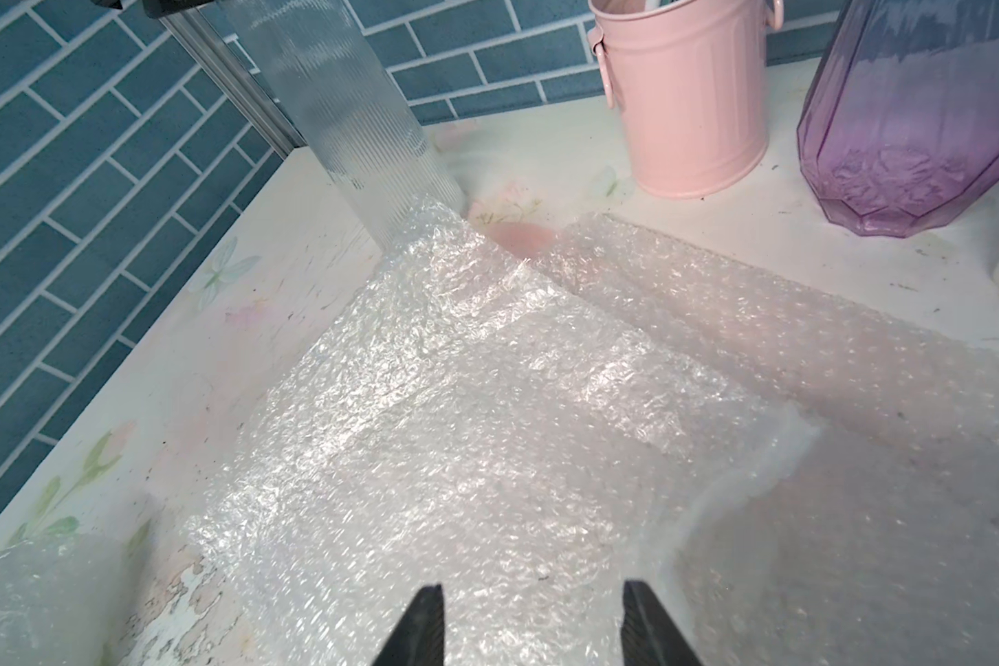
Suppose each object is pasted where the other one was. Is the purple vase now to the right or left of the pink cup?
1: right
2: left
2
Is the statement 'the purple vase is to the left of the gripper, as the camera sees it' false or true?
1: true
2: false
2
Would the pink cup sit on the left once the photo is rotated through 180 degrees?
1: yes
2: no
1
